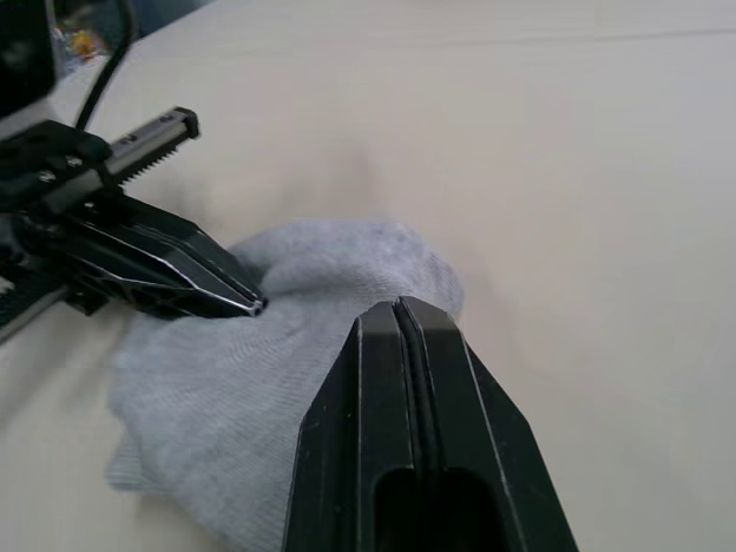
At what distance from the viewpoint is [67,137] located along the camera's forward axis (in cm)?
15.0

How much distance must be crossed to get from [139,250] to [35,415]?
0.080 meters

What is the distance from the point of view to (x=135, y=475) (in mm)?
115

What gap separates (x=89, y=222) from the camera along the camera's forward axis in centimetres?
15.1

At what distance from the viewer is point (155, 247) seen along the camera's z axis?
14.5cm

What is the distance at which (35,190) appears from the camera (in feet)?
0.447

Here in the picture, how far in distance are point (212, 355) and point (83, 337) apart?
9.5cm

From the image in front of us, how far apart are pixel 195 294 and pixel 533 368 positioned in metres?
0.099

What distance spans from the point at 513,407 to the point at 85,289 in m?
0.150

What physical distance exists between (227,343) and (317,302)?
1.13 inches

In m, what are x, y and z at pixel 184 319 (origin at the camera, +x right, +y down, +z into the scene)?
(-0.058, 0.014, 0.146)

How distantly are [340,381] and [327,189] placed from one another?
0.158 m

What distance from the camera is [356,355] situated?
71 millimetres

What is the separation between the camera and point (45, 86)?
0.458ft

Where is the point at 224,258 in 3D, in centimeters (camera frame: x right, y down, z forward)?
(-4.6, -0.5, 14.7)

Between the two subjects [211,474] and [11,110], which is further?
[11,110]

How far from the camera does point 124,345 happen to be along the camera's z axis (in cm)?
15.3

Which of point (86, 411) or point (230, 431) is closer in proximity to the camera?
point (230, 431)

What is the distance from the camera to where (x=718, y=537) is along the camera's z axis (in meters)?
0.087

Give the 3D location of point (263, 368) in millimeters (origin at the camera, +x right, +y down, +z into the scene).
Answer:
(-27, 24, 119)
